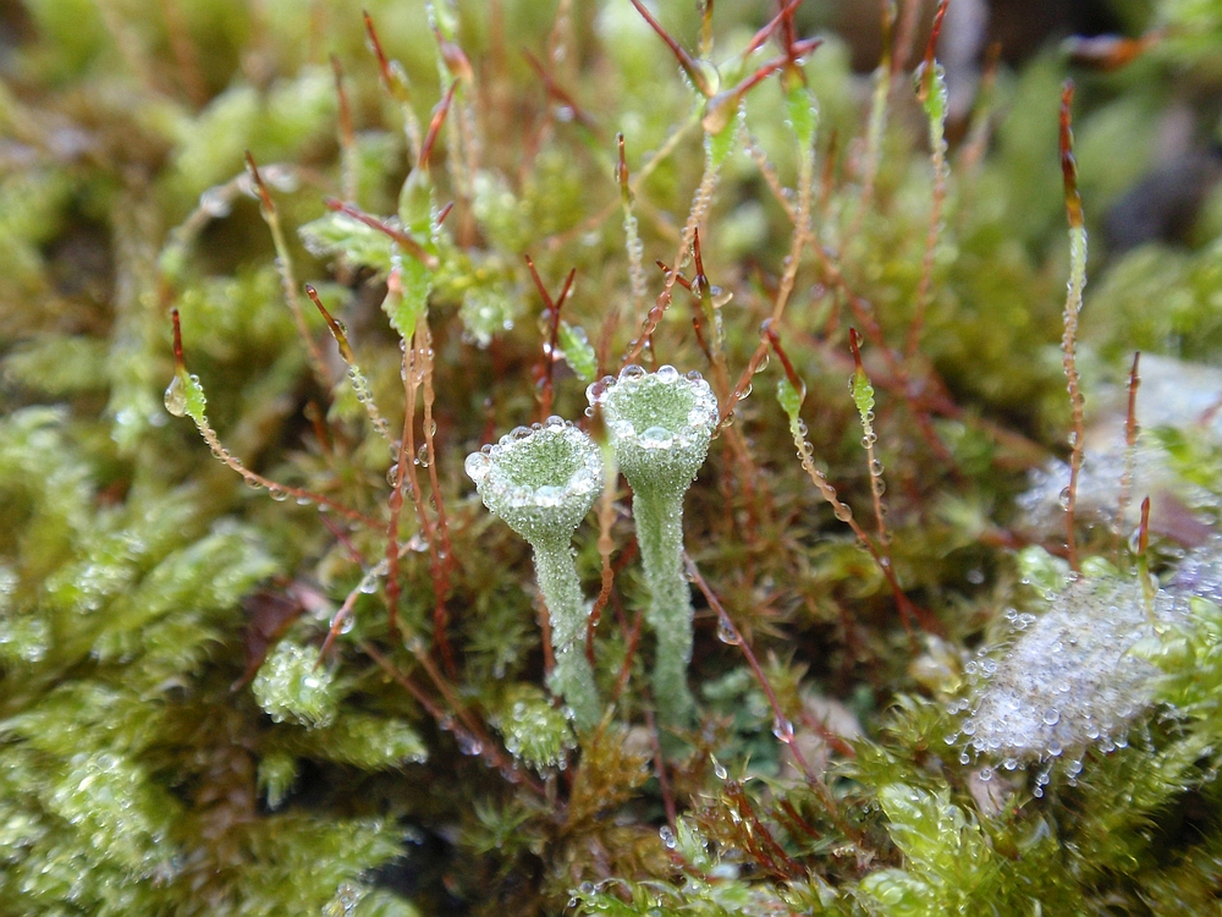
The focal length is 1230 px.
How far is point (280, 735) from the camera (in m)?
0.053
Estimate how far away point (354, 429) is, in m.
0.061
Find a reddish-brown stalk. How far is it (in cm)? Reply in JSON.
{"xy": [1072, 307], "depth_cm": 4.8}
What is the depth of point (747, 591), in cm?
5.5
